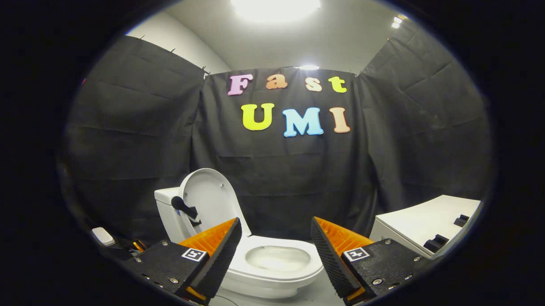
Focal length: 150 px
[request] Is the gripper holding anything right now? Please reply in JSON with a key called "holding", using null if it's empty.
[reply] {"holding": null}
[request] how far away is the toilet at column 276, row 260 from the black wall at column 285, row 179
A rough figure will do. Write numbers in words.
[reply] eighty-two centimetres
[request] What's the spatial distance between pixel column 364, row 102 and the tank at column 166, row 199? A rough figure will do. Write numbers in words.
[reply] one hundred seventy-seven centimetres
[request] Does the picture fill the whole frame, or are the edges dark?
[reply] The edges are dark, with the scene showing inside a rounded fisheye view.
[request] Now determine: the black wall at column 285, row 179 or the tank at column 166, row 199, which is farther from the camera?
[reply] the black wall
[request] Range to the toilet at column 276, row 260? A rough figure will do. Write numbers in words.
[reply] forty-seven centimetres
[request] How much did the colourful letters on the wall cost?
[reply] Can't tell from the photo
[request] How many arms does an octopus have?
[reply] Eight
